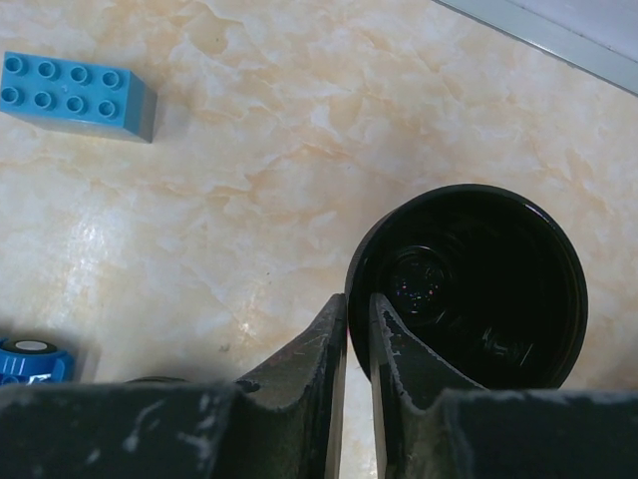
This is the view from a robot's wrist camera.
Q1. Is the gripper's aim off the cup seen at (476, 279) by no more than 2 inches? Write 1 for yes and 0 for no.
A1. 0

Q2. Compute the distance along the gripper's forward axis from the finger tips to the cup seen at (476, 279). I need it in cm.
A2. Around 4.0 centimeters.

